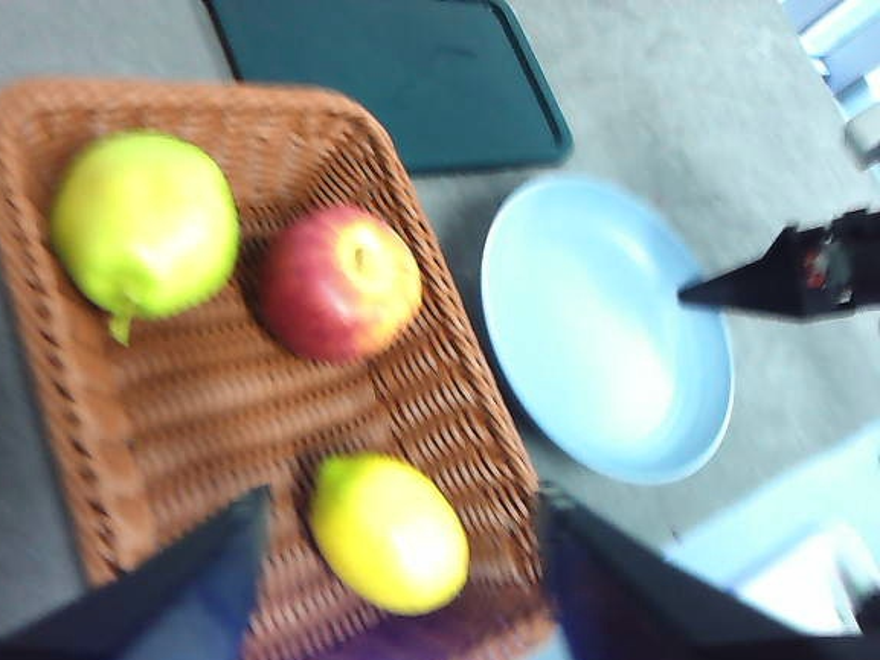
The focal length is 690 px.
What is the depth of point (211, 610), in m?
0.11
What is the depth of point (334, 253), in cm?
30.7
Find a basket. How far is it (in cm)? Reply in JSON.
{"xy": [179, 444], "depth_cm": 31.2}
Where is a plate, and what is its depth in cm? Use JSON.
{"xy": [607, 328], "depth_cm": 50.3}
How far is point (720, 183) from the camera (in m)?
0.66
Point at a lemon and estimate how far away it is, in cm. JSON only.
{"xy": [388, 534], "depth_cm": 28.5}
